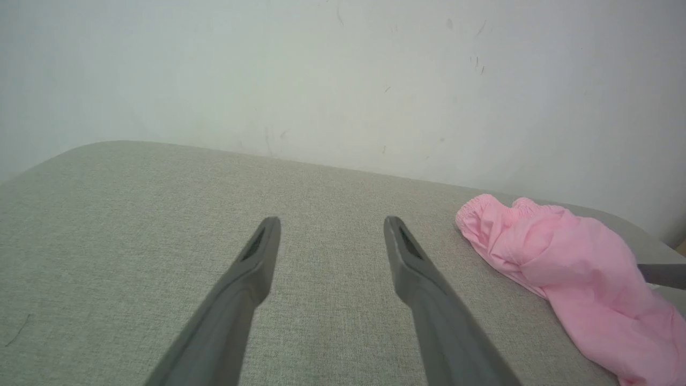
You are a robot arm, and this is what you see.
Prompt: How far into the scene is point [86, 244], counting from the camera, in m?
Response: 0.223 metres

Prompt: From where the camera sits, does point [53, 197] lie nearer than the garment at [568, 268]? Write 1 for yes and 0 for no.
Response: 0

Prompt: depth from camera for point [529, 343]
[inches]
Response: 8.4 inches

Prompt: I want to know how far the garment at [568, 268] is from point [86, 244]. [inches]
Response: 17.0 inches

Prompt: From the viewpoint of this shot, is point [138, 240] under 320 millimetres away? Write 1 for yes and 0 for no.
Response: 1

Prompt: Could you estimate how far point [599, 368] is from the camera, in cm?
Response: 20.5 centimetres

